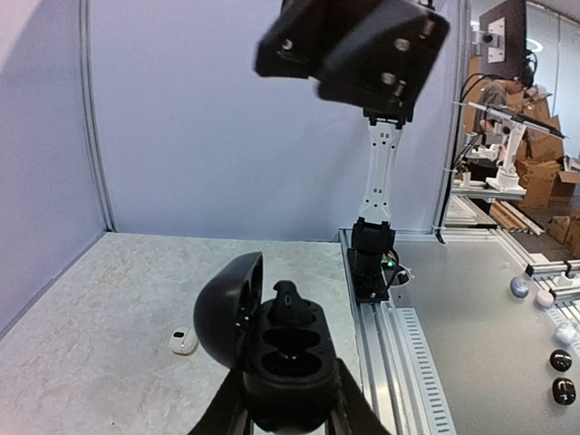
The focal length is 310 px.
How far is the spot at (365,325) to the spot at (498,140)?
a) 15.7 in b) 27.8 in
b
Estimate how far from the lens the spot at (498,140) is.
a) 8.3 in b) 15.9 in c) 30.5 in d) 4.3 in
c
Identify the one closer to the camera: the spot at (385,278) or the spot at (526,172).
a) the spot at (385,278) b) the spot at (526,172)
a
